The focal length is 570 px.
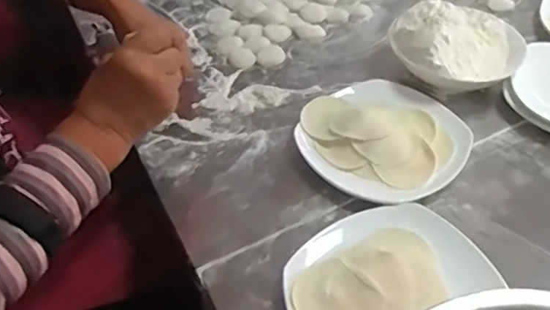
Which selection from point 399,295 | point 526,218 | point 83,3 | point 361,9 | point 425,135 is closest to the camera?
point 399,295

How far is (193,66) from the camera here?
76.8 centimetres

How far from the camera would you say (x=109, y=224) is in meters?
0.656

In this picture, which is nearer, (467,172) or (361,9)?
(467,172)

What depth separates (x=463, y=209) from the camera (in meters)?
0.580

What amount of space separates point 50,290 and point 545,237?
498 millimetres

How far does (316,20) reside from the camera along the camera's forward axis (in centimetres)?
83.9

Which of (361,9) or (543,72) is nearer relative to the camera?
(543,72)

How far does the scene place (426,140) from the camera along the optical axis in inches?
24.55

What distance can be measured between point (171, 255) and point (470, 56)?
42.5cm

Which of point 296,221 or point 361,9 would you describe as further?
point 361,9

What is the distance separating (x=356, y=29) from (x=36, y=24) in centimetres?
57.7

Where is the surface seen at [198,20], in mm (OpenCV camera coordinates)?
(-116, -206, 862)

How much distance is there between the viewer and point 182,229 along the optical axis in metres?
0.578

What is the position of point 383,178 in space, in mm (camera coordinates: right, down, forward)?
(116, 25, 597)

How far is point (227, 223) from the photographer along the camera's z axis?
0.581 m

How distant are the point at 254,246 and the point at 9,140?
29.3 cm

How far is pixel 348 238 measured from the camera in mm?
541

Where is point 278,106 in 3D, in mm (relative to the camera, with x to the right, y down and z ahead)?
(6, -62, 707)

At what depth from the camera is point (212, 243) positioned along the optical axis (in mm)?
565

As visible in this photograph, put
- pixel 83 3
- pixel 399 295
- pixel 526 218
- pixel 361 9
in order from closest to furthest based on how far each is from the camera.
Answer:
1. pixel 399 295
2. pixel 526 218
3. pixel 83 3
4. pixel 361 9

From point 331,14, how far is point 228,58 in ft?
0.599

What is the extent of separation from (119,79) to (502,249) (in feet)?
1.294
